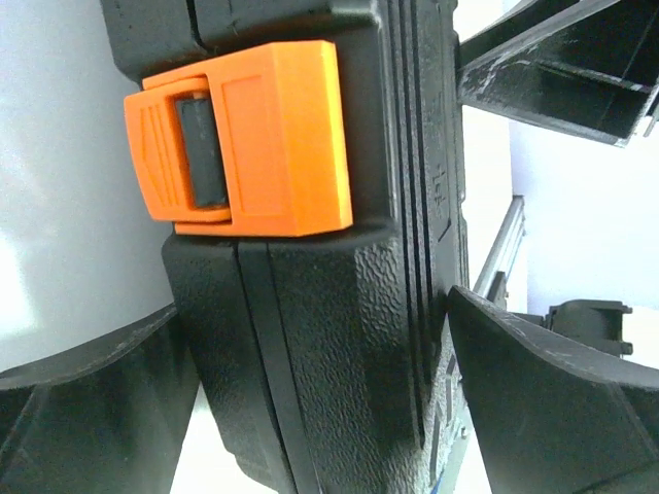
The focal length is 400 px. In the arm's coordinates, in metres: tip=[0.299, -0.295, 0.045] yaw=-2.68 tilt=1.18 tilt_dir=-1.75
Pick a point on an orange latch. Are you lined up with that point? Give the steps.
Orange latch: at (258, 139)
Going straight down, the gripper lands at: (328, 298)
Offset right in the image ~ -0.057 m
Offset up in the image ~ 0.045 m
Image right, in the arm's axes = (cos(yaw), sin(yaw)) = (cos(-2.68), sin(-2.68)) = (-0.895, -0.445)
Image up, in the arm's axes = (-sin(yaw), cos(yaw)) = (0.445, -0.895)
Move = offset right * image right + offset up * image up = -0.057 * (-0.895, -0.445) + 0.045 * (0.445, -0.895) = (0.071, -0.015) m
Target = tip + move = (0.299, -0.295) + (0.071, -0.015) = (0.370, -0.310) m
Length of the move = sqrt(0.071**2 + (-0.015)**2) = 0.073 m
Lined up (within 0.02 m)? 0.073 >= 0.02, so no
